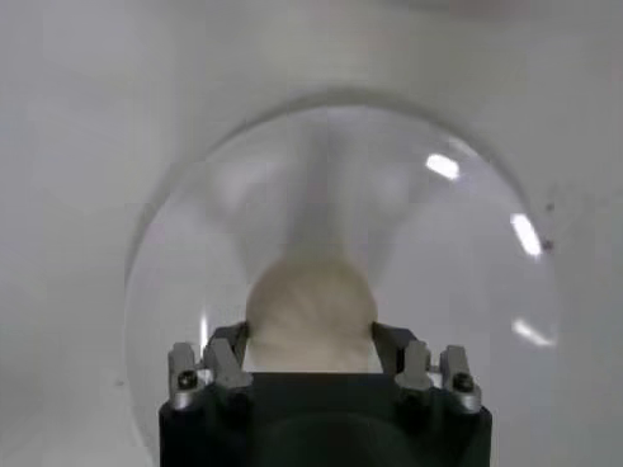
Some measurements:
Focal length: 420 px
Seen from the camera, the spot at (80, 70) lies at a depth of twenty-eight centimetres.
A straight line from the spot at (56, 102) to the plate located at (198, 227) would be thirteen centimetres long.
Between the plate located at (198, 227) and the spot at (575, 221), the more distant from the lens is the spot at (575, 221).
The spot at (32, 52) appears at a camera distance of twenty-seven centimetres.
